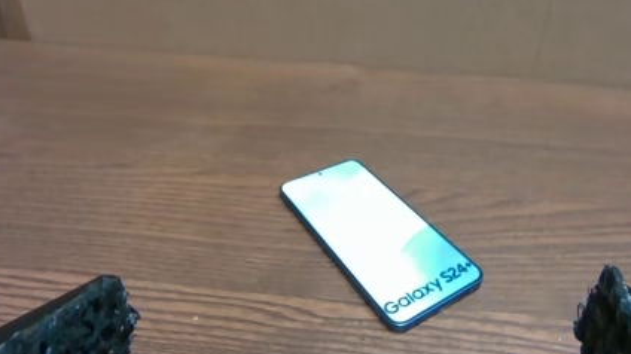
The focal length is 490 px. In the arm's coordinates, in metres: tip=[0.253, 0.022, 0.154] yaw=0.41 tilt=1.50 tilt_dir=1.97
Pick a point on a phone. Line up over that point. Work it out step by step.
Phone: at (410, 271)
Where the gripper would land: below the picture
Error right in the picture ~ 0.039 m
Error up in the picture ~ 0.160 m
Picture right, in the arm's axes = (cos(yaw), sin(yaw)) = (cos(0.41), sin(0.41)) = (0.917, 0.399)
Picture up, in the arm's axes = (-sin(yaw), cos(yaw)) = (-0.399, 0.917)
Move = error right * picture right + error up * picture up = 0.039 * (0.917, 0.399) + 0.160 * (-0.399, 0.917) = (-0.028, 0.162) m
New position = tip + move = (0.253, 0.022) + (-0.028, 0.162) = (0.225, 0.184) m
Length of the move = sqrt((-0.028)**2 + 0.162**2) = 0.164 m
Lined up already (within 0.02 m)? 0.164 >= 0.02, so no
